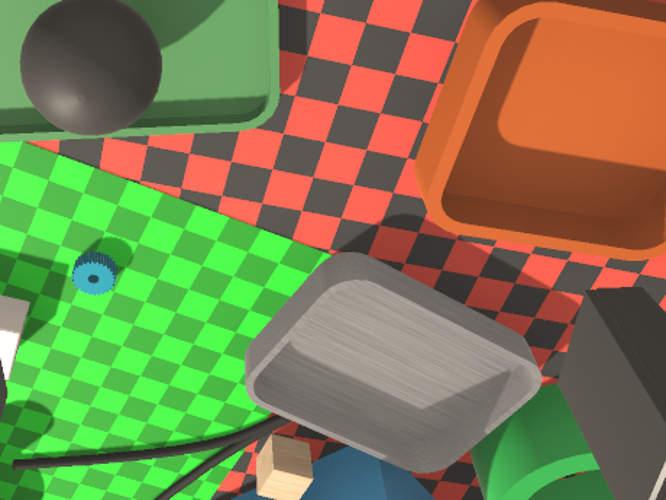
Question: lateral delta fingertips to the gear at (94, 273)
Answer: 7.1 cm left

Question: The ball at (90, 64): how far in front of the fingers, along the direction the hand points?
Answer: 17.7 cm

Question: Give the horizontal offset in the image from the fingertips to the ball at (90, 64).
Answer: 5.6 cm left

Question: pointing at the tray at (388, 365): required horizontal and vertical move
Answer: 8.9 cm right, then 24.7 cm down

